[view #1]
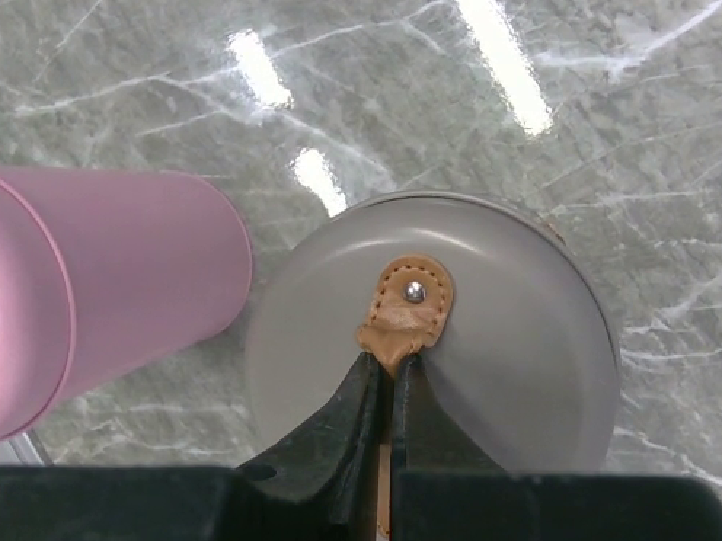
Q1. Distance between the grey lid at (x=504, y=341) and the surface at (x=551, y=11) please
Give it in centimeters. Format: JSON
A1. {"answer_cm": 21.3}

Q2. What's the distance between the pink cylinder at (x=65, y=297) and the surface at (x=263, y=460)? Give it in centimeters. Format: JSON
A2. {"answer_cm": 16.2}

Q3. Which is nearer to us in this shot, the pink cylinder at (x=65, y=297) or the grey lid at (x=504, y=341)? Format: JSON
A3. {"answer": "grey lid"}

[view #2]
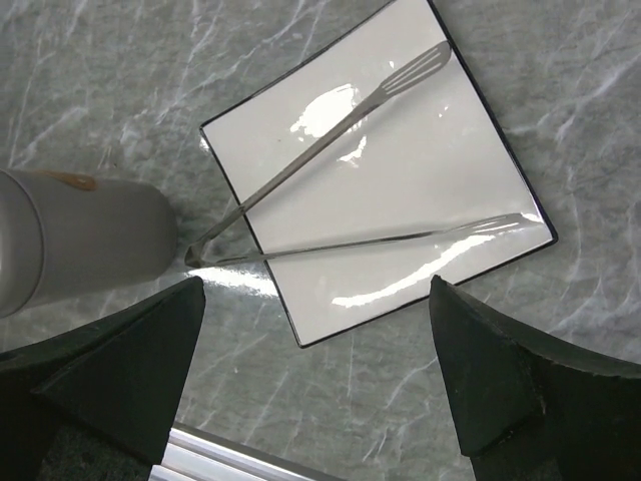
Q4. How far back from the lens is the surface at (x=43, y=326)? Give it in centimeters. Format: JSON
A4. {"answer_cm": 45.7}

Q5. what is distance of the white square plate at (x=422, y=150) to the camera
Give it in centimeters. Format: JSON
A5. {"answer_cm": 30.3}

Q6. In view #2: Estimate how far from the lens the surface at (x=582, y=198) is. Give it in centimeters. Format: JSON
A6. {"answer_cm": 28.5}

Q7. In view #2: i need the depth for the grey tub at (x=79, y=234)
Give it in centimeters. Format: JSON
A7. {"answer_cm": 28.5}

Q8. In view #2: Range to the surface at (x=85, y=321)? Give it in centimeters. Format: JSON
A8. {"answer_cm": 43.7}

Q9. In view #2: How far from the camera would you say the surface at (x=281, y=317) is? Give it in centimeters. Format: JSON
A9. {"answer_cm": 36.3}

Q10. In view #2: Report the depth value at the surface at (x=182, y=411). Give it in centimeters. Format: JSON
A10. {"answer_cm": 40.4}

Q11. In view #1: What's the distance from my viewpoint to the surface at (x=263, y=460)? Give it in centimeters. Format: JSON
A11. {"answer_cm": 7.9}

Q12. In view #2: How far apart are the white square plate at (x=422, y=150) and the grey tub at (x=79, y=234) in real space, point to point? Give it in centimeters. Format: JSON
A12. {"answer_cm": 26.3}

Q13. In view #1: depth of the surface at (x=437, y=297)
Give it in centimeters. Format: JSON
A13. {"answer_cm": 14.1}

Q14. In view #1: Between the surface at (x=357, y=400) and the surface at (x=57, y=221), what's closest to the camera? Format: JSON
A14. {"answer": "surface at (x=357, y=400)"}

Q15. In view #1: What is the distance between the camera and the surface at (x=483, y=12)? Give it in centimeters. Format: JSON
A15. {"answer_cm": 29.1}

